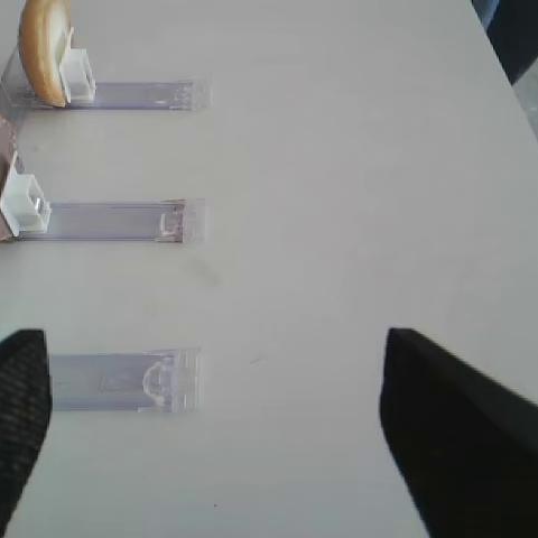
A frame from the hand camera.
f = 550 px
- how far from the bun at (46, 25) are the gripper tips right now
Use m. Roughly is fine. Digits only.
= 0.38
